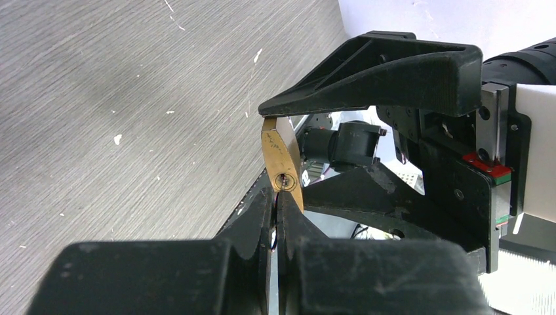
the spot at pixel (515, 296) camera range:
304.8 cm
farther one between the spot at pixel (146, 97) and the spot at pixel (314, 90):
the spot at pixel (146, 97)
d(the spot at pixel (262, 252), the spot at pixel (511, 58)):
16.5 cm
